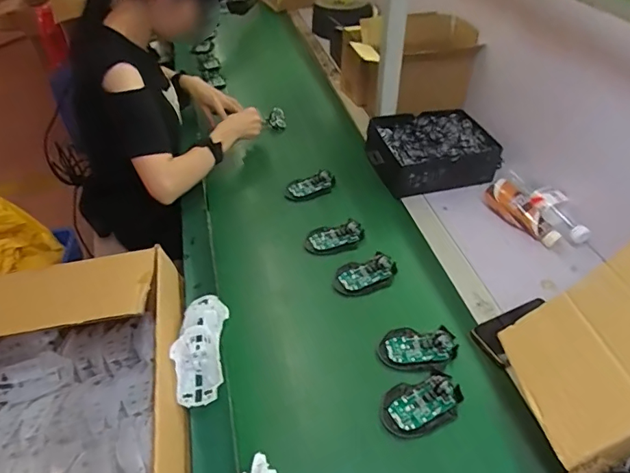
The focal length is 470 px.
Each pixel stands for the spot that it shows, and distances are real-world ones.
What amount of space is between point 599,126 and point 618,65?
4.87 inches

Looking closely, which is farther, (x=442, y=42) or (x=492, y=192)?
(x=442, y=42)

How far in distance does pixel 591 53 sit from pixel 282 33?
106.4 cm

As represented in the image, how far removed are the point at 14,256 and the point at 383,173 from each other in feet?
3.526

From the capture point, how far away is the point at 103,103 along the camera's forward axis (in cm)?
104.7

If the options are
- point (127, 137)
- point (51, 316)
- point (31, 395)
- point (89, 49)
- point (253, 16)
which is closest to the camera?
point (51, 316)

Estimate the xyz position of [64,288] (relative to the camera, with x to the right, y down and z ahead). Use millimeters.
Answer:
(-369, 76, 696)

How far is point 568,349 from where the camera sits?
52.0 centimetres

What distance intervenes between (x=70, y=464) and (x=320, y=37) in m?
1.464

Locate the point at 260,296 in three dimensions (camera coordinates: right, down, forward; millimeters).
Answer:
(-92, 101, 794)

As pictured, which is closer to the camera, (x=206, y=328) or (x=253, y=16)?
(x=206, y=328)

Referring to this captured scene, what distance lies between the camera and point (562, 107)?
3.357 feet

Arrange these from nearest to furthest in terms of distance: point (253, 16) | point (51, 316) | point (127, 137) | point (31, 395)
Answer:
point (51, 316), point (31, 395), point (127, 137), point (253, 16)

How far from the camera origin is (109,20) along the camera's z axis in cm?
97.6

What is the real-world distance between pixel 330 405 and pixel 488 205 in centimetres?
50.9

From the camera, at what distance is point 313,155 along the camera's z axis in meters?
1.377

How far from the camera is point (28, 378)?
76.6 cm

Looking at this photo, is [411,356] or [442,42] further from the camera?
[442,42]

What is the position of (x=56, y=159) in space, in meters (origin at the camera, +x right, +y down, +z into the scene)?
(-0.642, -0.191, 1.172)

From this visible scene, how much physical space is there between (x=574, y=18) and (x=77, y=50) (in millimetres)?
957

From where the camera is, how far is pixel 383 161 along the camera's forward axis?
0.973m

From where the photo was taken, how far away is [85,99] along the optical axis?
102.7 centimetres

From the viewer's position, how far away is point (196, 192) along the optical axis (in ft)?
3.147
